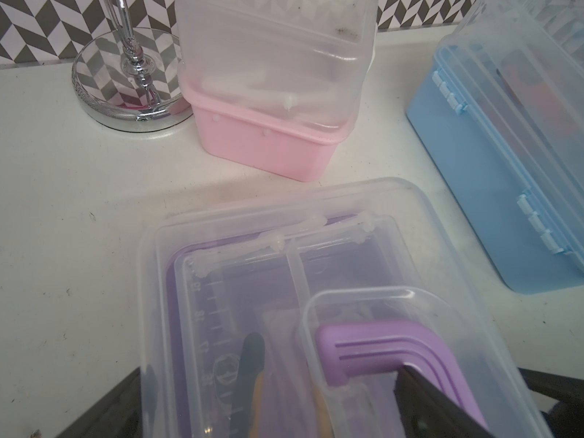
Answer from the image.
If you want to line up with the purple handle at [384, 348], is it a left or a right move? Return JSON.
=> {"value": "right"}
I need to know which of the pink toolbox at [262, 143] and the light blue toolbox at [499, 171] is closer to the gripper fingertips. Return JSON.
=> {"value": "pink toolbox"}
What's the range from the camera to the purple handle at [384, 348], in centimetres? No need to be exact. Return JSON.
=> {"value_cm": 8}
